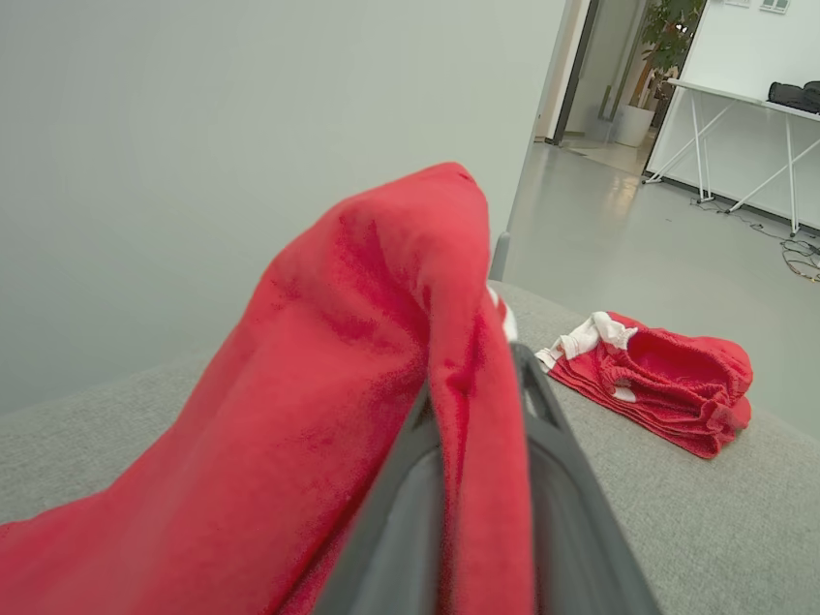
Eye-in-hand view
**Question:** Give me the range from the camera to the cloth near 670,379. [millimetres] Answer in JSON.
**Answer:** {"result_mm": 381}

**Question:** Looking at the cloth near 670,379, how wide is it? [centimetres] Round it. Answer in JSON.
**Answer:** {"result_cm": 8}

